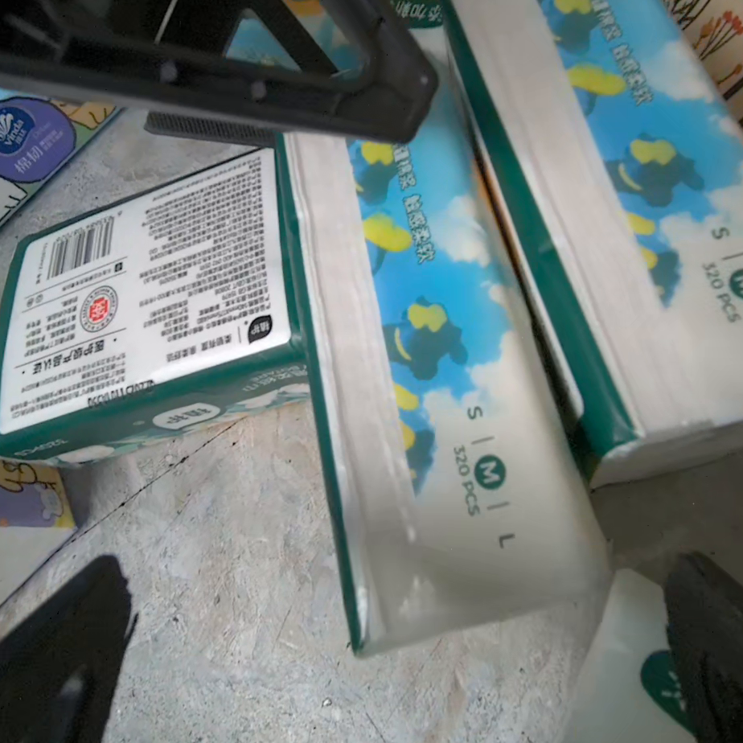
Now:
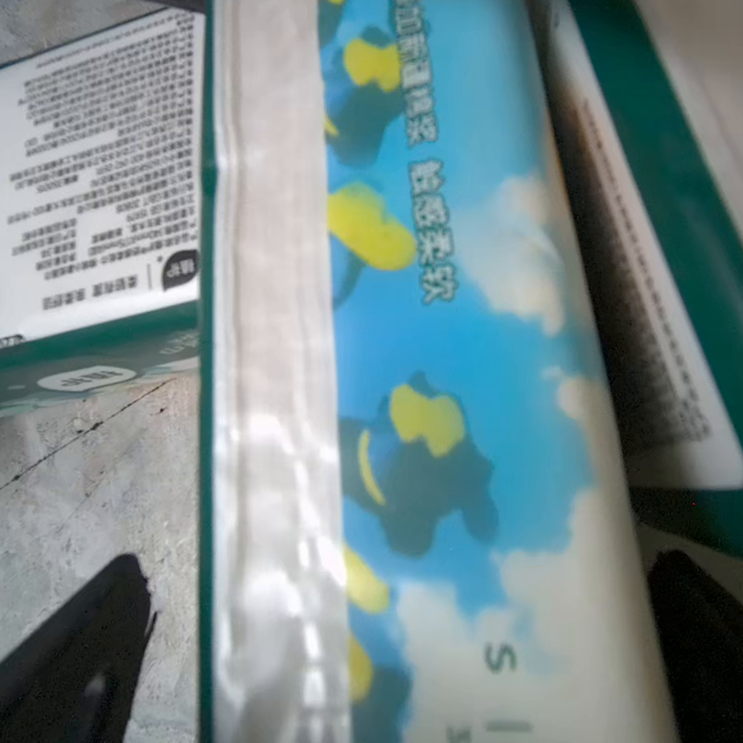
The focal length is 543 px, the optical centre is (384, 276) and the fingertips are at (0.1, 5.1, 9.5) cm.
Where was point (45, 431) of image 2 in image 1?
[144, 467]
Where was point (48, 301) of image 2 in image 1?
[170, 356]
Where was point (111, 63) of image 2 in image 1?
[205, 195]
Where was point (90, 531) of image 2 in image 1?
[182, 540]
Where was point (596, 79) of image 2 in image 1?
[497, 179]
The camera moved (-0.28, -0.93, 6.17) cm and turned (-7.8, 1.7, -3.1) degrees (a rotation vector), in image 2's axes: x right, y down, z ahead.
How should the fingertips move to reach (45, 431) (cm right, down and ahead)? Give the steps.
In image 1: (144, 467)
Lens distortion: small
Without the rotation = (144, 467) rotated by (7.8, -1.7, 3.1) degrees = (126, 376)
Parallax in x = 126 - 45 = 81 px
Pixels from centre = 126 - 384 = -258 px
Depth = (focal length × move right - pixels from centre × move ahead) / parallax = (543 × (-0.28) - (-258) × 6.17) / 81 = (-152.04 - (-1591.86)) / 81 = 1439.82 / 81 = 17.8 cm
Right of the camera ≈ -11.2 cm
Down from the camera ≈ 4.8 cm
Offset = (right, down, depth) - fingertips = (-11.2, 4.8, 17.8) - (0.1, 5.1, 9.5) = (-11.3, -0.3, 8.3) cm
If I closed now, would that point be between the fingertips? no
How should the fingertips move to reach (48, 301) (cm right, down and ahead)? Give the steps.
In image 1: (170, 356)
Lens distortion: small
Without the rotation = (170, 356) rotated by (7.8, -1.7, 3.1) degrees = (151, 270)
Parallax in x = 151 - 48 = 103 px
Pixels from centre = 151 - 384 = -233 px
Depth = (focal length × move right - pixels from centre × move ahead) / parallax = (543 × (-0.28) - (-233) × 6.17) / 103 = (-152.04 - (-1437.61)) / 103 = 1285.57 / 103 = 12.5 cm
Right of the camera = (x - centre x) × depth / focal length = (48 - 384) × 12.5 / 543 = -7.7 cm
Down from the camera = (y - centre y) × depth / focal length = (301 - 276) × 12.5 / 543 = 0.6 cm
Offset = (right, down, depth) - fingertips = (-7.7, 0.6, 12.5) - (0.1, 5.1, 9.5) = (-7.8, -4.5, 3.0) cm
If I closed now, would that point be between the fingertips? no
